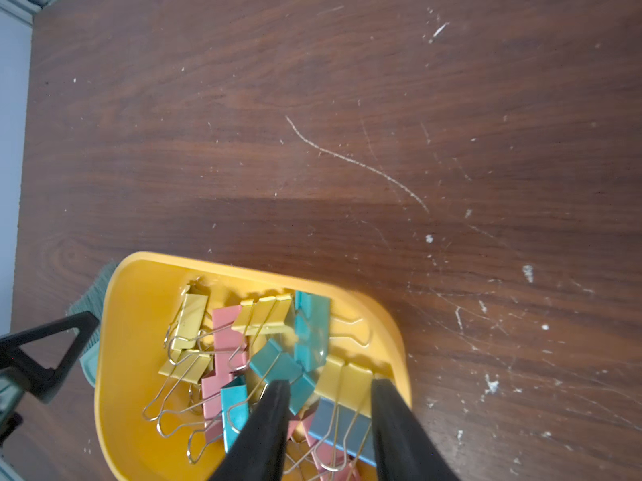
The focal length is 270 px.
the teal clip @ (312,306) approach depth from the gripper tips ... 9.8 centimeters.
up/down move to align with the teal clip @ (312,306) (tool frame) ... Down: 4.3 centimeters.
